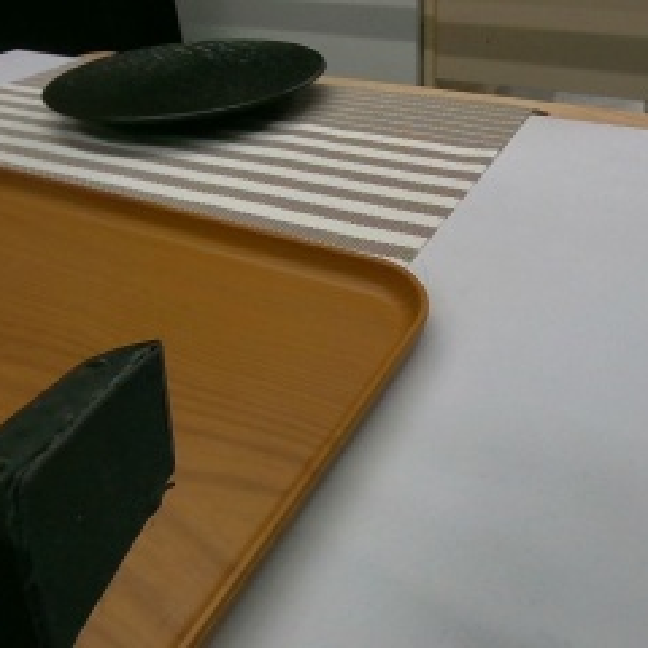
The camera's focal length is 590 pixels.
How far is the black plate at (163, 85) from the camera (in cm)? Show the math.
Actual size ≈ 20.2 cm
Edges: (44, 99), (322, 64)
Size in the image = √((322 - 44)² + (99 - 64)²) = 280 px
Distance from the camera = focal length · actual size / size in the image = 590 · 20.2 / 280 = 42.6 cm
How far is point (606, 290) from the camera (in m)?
0.244
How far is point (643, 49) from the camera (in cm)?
125.7
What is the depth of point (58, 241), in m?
0.284
